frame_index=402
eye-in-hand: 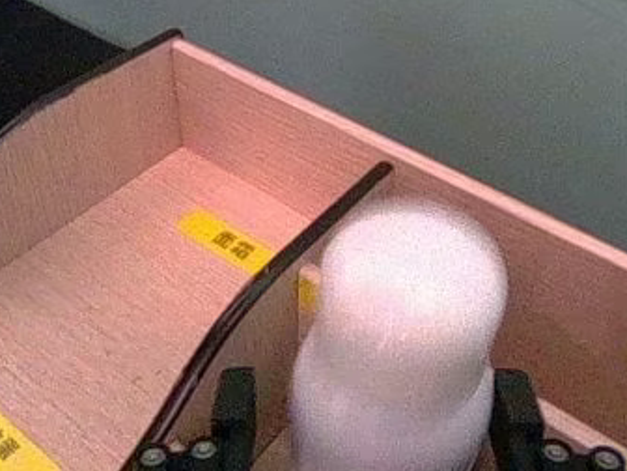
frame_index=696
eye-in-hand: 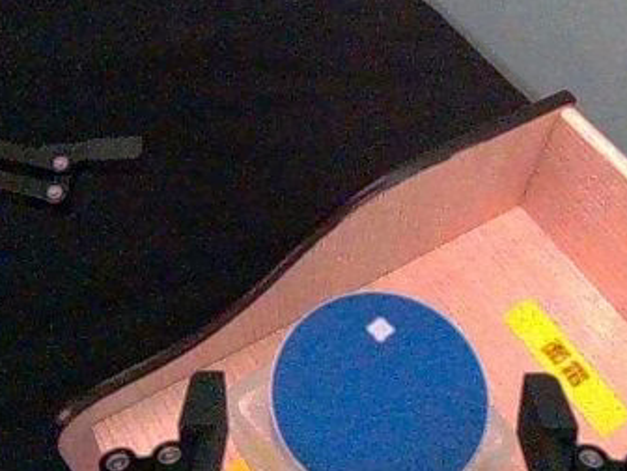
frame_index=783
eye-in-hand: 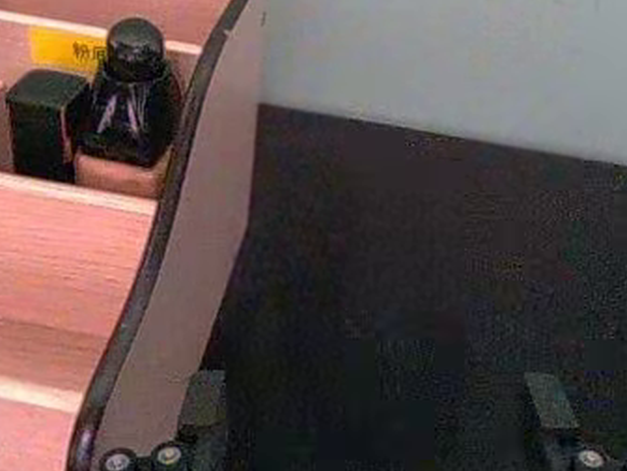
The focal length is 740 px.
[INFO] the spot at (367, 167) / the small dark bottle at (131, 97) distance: 217 mm.
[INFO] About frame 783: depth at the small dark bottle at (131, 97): 216 mm.
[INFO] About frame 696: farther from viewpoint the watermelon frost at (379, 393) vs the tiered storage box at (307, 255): The tiered storage box.
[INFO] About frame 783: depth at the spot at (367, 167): 416 mm.
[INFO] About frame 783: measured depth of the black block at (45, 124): 220 mm.
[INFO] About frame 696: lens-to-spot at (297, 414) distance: 161 mm.
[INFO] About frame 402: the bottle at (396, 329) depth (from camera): 132 mm.
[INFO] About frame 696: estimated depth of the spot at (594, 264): 258 mm.
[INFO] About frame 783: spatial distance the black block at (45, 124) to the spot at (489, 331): 210 mm.
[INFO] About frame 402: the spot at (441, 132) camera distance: 395 mm.
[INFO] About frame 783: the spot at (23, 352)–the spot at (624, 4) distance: 341 mm.
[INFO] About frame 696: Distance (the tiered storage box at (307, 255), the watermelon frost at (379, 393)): 69 mm.
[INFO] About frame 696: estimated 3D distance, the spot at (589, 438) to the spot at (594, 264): 60 mm.
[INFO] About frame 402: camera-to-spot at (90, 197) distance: 296 mm.
